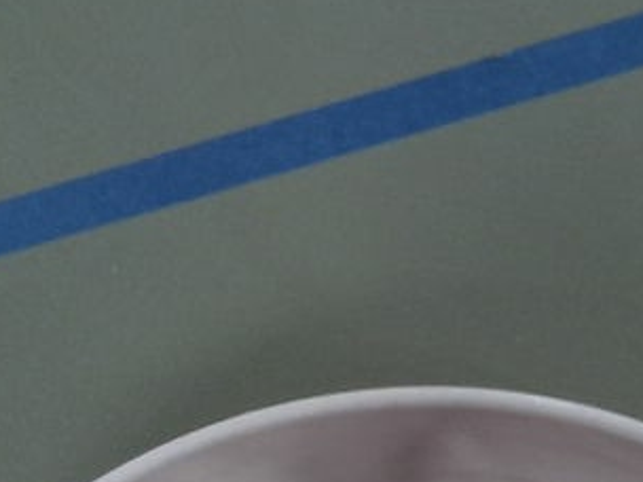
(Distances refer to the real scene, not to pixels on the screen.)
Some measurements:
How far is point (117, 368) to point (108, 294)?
approximately 14 mm

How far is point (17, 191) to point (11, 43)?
approximately 28 mm

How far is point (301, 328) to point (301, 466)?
approximately 31 mm

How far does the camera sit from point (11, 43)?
approximately 194 mm

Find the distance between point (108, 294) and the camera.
approximately 184 mm

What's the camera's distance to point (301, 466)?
approximately 155 mm

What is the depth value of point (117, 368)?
approximately 181 mm

